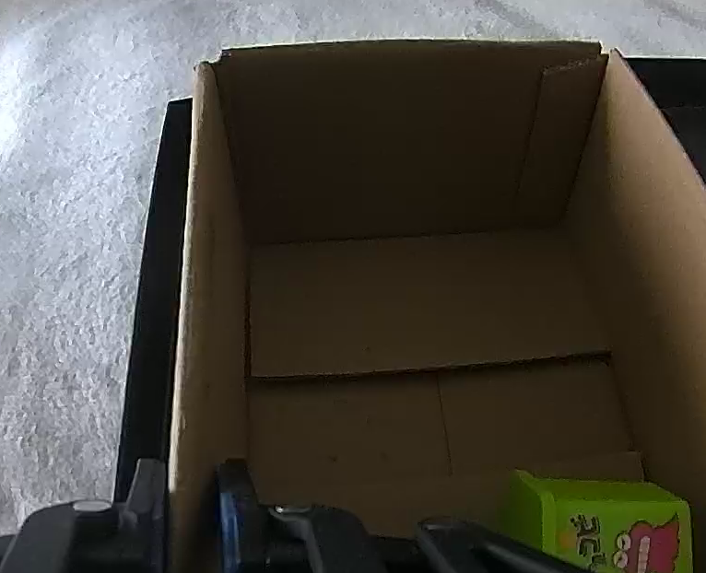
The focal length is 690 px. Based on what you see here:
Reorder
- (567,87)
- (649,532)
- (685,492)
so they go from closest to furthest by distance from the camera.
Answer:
(649,532) < (685,492) < (567,87)

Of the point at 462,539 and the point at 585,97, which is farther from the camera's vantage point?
the point at 585,97

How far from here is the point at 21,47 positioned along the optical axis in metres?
0.46

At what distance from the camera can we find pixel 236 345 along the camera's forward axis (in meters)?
0.20

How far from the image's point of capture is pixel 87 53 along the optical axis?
43.2cm

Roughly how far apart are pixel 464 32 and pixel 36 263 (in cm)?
28.7

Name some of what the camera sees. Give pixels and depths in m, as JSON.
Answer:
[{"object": "green toy block", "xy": [602, 532], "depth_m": 0.143}, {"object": "open cardboard box", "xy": [477, 287], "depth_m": 0.242}]

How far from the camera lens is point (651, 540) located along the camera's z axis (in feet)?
0.47

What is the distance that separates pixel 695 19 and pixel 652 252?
12.09 inches

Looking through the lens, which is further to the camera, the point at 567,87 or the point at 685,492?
the point at 567,87

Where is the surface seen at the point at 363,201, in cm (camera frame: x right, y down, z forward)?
(0.4, -3.0, 24.1)

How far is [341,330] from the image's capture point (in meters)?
0.23

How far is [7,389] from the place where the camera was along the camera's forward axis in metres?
0.24

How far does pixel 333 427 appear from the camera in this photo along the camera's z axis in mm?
209

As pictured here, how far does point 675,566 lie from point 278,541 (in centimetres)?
10.5

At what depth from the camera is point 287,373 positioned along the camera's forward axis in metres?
0.22

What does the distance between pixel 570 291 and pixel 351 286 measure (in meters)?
0.08

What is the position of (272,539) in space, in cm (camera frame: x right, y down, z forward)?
(-1.1, 3.7, 9.5)
